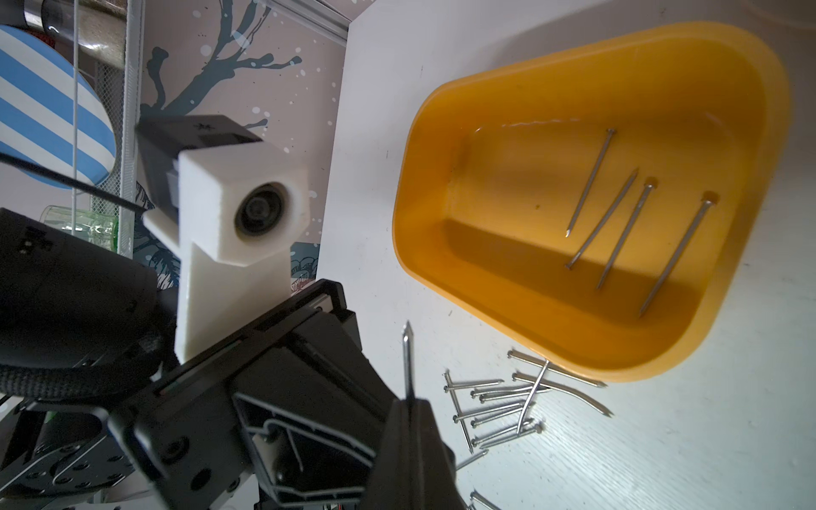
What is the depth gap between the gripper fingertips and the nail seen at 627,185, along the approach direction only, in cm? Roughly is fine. 13
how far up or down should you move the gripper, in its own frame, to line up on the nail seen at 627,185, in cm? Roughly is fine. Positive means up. 4
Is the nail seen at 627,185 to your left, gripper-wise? no
